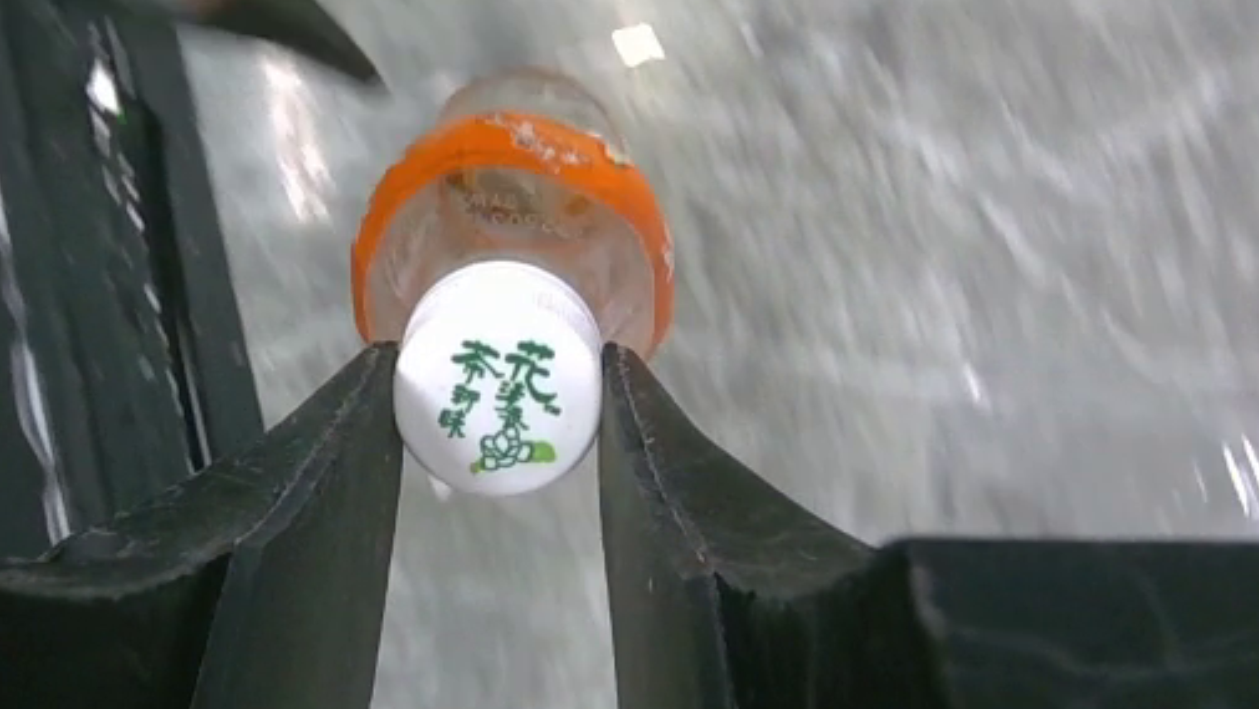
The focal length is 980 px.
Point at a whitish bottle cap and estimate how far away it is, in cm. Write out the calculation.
Position in the image: (501, 354)
Opposite edges: (497, 262), (497, 493)
Apparent size = 493 - 262 = 231 px
True size: about 3.4 cm
Distance = focal length * true size / apparent size = 980 * 3.4 / 231 = 14.4 cm
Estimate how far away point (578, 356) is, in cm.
14.0
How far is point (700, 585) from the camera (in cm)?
6.1
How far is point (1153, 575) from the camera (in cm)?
3.3
